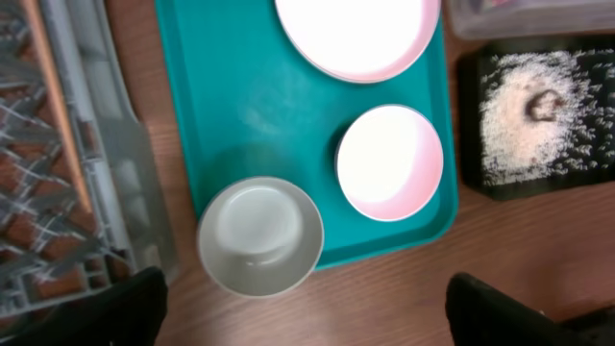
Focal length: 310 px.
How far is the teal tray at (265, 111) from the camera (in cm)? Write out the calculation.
True size ≈ 30.2 cm
Edge pixels: (182, 140), (450, 113)
Size in the image = √((450 - 182)² + (140 - 113)²) = 269 px
Depth = focal length · true size / size in the image = 310 · 30.2 / 269 = 34.8 cm
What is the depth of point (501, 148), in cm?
40.5
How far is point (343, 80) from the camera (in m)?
0.352
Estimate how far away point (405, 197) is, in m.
0.358
